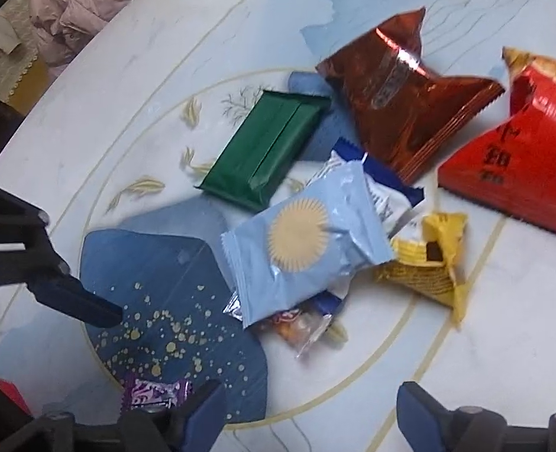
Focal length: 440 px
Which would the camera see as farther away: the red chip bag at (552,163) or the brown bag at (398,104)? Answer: the brown bag
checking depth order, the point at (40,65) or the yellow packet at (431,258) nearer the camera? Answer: the yellow packet at (431,258)
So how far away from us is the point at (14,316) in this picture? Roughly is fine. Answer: ~311mm
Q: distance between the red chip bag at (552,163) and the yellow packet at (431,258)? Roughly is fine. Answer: ~75mm
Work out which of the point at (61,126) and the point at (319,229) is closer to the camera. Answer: the point at (319,229)
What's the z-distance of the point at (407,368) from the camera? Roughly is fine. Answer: ~196mm
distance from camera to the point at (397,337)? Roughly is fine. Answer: ~204mm
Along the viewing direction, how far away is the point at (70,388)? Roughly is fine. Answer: ~260mm
